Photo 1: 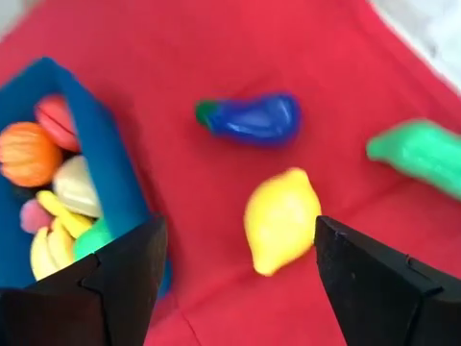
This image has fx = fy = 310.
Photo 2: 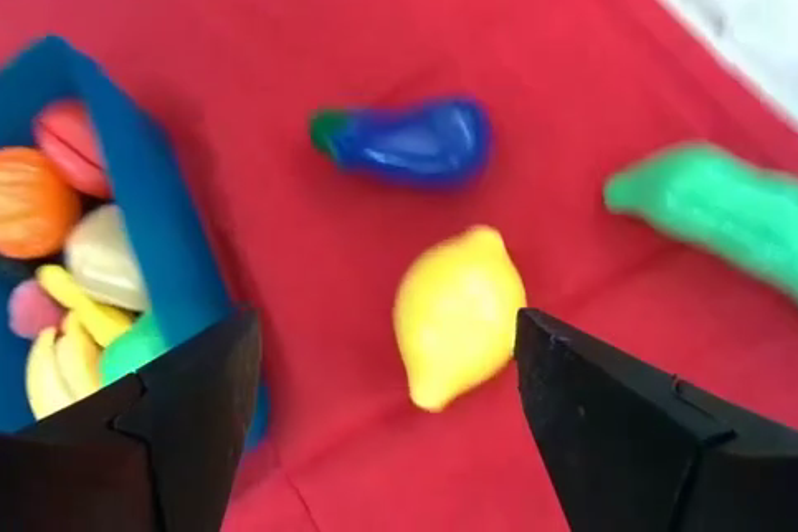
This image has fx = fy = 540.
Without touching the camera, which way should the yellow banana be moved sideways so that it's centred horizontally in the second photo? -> Right.
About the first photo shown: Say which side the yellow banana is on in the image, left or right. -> Left.
